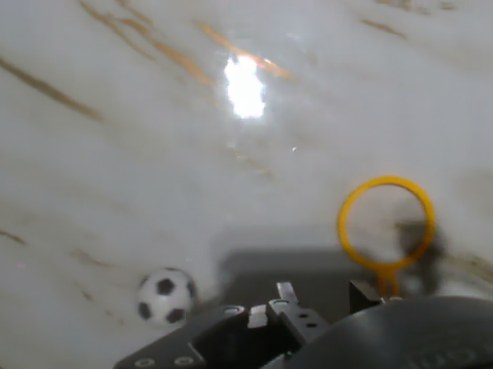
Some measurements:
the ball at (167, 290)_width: 0.033 meters
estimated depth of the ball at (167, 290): 0.266 meters
